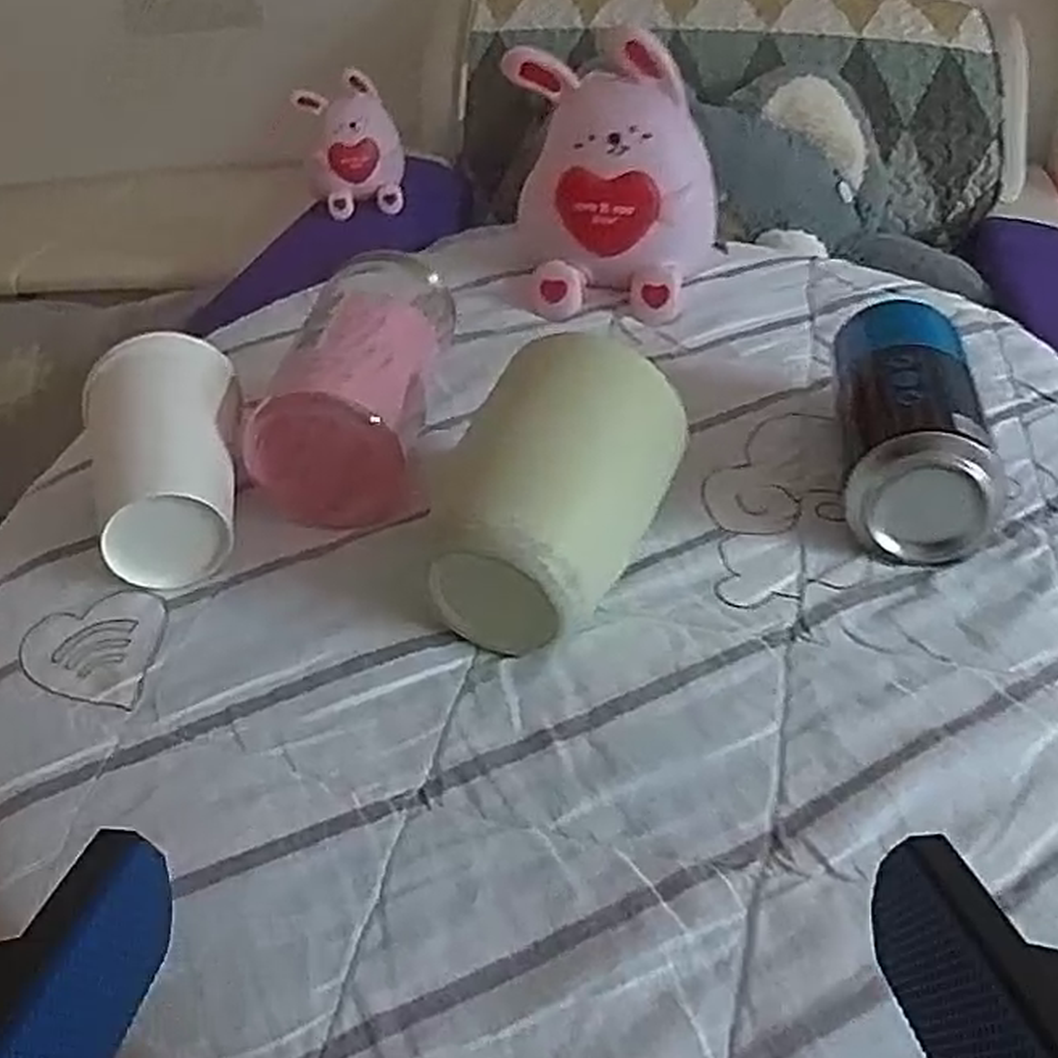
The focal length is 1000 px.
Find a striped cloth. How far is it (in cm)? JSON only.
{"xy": [617, 801], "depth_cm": 29.9}
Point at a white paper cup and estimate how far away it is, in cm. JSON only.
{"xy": [166, 462], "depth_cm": 36.4}
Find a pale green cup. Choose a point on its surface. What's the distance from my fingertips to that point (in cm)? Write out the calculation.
Where the fingertips would meet: pixel (524, 858), depth ≈ 12.9 cm
Pale green cup: pixel (561, 495), depth ≈ 33.1 cm
Forward = object depth - fingertip depth = 33.1 - 12.9 = 20.2 cm
Right of the fingertips ≈ 1.4 cm
Down from the fingertips ≈ -6.6 cm
Straight-line distance = sqrt(forward^2 + right^2 + down^2) = sqrt(20.2^2 + 1.4^2 + (-6.6)^2) = 21.3 cm
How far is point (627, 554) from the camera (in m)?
0.36
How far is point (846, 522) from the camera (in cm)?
39.5
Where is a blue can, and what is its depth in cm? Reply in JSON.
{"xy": [915, 430], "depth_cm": 34.0}
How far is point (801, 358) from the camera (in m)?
0.49
